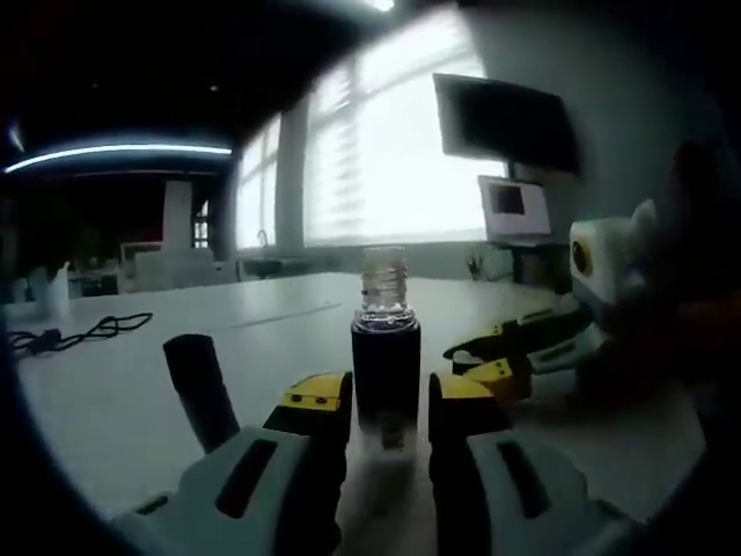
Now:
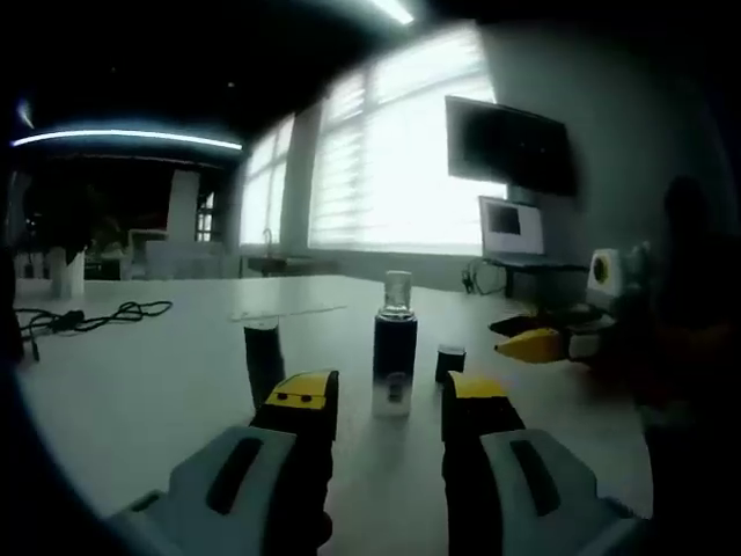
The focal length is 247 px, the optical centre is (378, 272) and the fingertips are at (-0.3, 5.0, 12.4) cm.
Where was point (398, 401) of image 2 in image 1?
[398, 447]
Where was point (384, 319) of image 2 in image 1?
[364, 328]
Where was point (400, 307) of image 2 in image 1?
[391, 306]
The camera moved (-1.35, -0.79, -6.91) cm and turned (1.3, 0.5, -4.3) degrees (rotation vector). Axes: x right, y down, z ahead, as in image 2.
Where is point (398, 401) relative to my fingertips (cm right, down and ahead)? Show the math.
In image 1: (398, 447)
Lens distortion: too large to triangulate
Depth ~ 17.0 cm
Right of the camera ~ 1.6 cm
Down from the camera ~ 9.9 cm
From the fingertips = (right, down, depth) - fingertips = (1.6, 9.9, 17.0) - (-0.3, 5.0, 12.4) = (1.9, 4.9, 4.6) cm
Between the fingers? no
